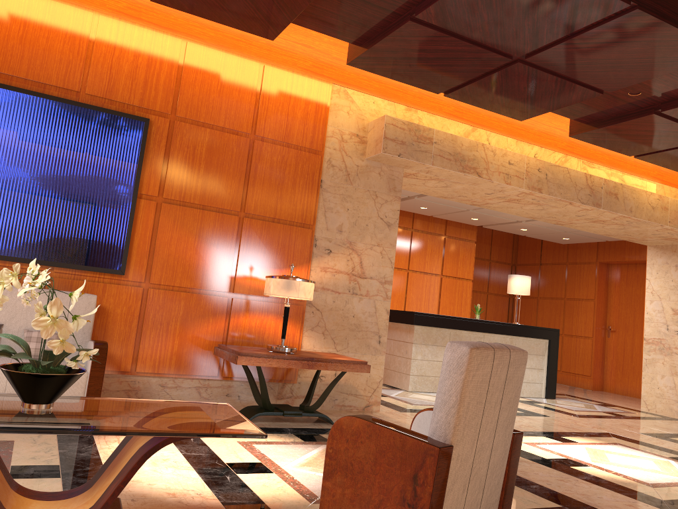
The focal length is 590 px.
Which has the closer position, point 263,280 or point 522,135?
point 263,280

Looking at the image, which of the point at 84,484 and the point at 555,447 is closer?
the point at 84,484

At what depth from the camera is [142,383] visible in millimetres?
5322

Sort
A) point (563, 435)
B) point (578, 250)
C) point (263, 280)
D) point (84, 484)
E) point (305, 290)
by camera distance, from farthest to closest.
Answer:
point (578, 250) → point (563, 435) → point (263, 280) → point (305, 290) → point (84, 484)

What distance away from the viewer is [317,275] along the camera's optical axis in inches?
244

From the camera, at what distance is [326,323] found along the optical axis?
6.19m

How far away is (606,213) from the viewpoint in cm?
791

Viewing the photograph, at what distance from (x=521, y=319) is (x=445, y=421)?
41.5ft

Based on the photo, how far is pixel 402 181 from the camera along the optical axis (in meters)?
6.76

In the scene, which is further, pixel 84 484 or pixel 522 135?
pixel 522 135

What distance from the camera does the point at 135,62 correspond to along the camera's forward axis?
5.45 metres

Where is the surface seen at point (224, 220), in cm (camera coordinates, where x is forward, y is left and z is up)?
(573, 112, 10)

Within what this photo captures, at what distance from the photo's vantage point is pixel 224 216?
5.73 meters

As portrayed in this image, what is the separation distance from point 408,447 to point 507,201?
6053 millimetres

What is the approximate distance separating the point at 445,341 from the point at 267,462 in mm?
5403

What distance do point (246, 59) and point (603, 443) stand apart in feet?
17.5

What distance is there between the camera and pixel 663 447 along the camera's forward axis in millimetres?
6166

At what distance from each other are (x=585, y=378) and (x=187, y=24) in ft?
35.1

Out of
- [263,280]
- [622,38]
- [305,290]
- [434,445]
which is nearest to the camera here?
[434,445]

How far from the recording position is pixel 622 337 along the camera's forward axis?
1210 centimetres

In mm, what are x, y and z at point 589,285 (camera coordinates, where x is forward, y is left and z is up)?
(12599, -5382, -1165)

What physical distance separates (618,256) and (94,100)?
34.8ft

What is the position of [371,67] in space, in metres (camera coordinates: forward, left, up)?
(5.44, -0.30, 1.51)
